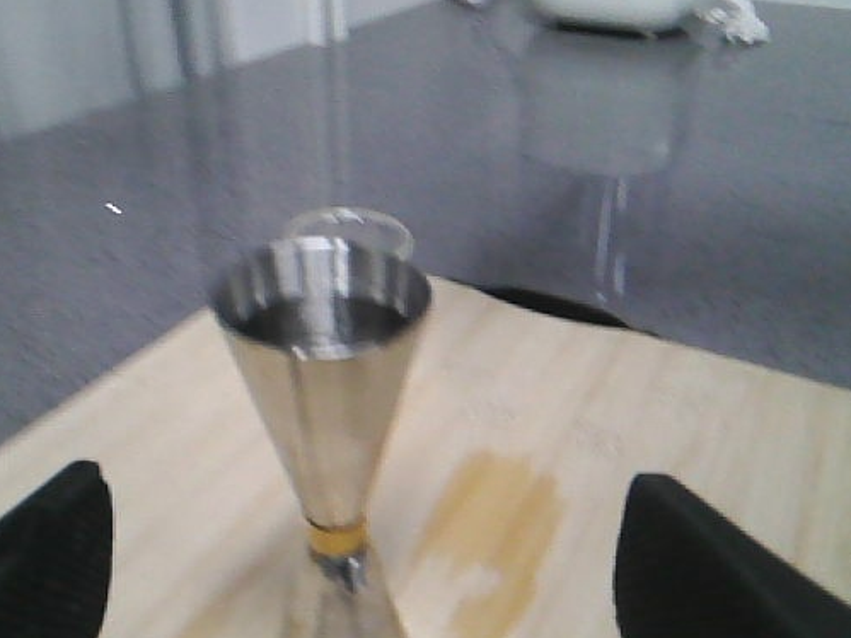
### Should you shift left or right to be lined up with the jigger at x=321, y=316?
left

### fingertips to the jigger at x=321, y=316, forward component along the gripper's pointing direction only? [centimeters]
roughly 8.2 cm

